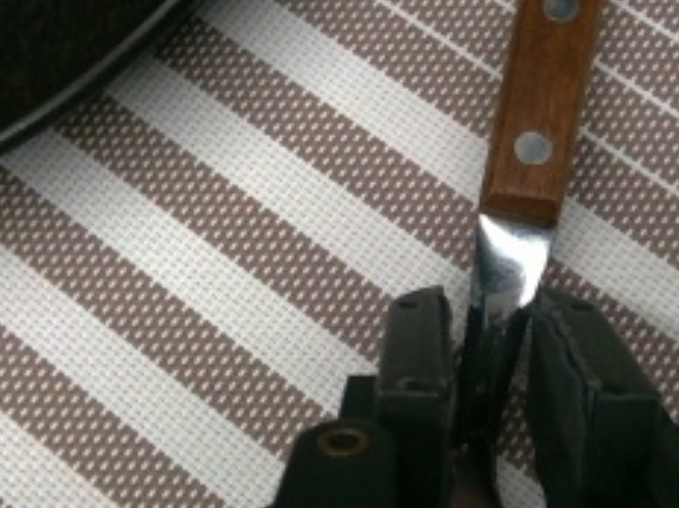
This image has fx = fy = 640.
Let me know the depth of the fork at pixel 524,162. The camera is 87 millimeters from the fork at pixel 524,162.
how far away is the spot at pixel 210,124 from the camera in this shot About 129 millimeters.
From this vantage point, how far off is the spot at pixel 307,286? Maybe 119 millimeters.
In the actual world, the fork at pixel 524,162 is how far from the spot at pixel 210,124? It comes to 66 millimeters.
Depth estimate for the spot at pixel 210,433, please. Depth: 115 millimeters.
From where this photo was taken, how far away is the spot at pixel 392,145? Looks like 122 millimeters.
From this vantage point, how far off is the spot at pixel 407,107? Looks like 124 millimeters.
